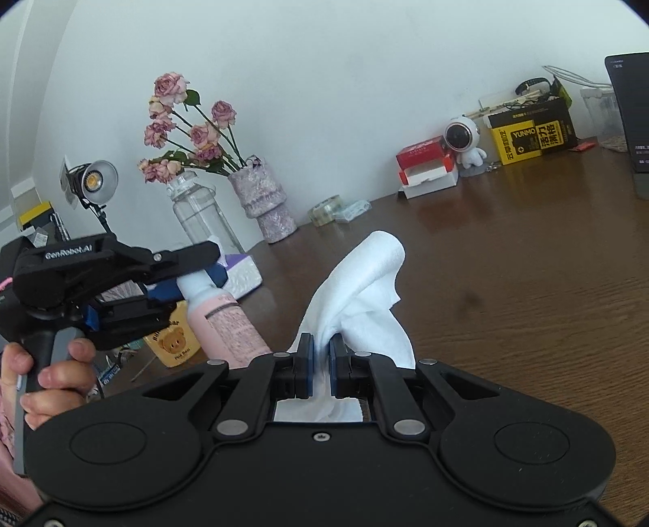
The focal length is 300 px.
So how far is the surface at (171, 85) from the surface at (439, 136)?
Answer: 60.7 cm
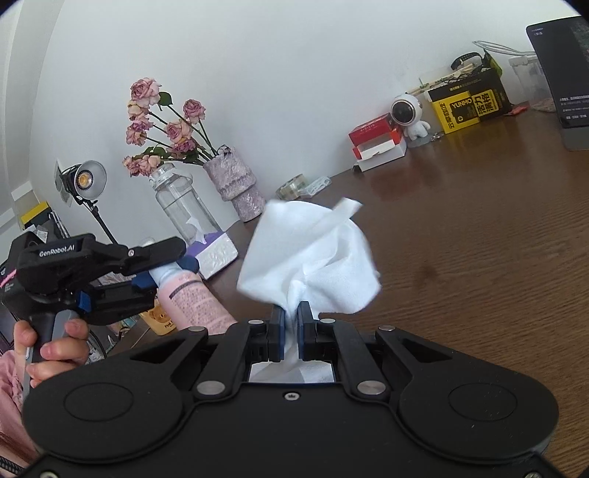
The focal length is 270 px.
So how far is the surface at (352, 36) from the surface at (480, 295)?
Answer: 66.8 cm
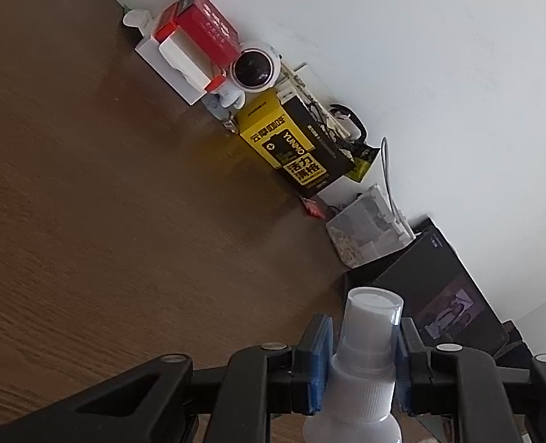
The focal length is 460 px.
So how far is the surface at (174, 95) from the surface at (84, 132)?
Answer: 23.2 cm
